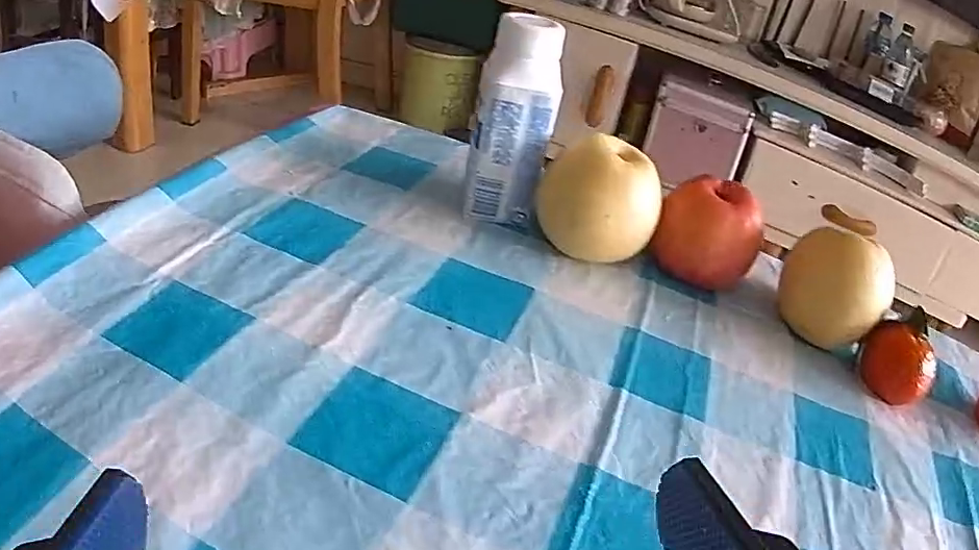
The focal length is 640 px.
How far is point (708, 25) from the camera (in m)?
1.207
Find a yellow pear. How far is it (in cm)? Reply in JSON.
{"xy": [599, 199], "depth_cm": 35.7}
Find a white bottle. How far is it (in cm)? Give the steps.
Position in the image: (513, 122)
Endpoints: (475, 111), (553, 127)
Apparent span = √((553 − 475)² + (127 − 111)²) = 80 px
Physical span ≈ 4.9 cm
Distance from the camera = focal length × physical span ÷ apparent span = 640 × 4.9 ÷ 80 = 39.2 cm
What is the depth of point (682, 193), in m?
0.372
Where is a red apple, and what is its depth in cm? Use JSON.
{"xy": [709, 231], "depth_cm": 35.7}
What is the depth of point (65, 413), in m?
0.243
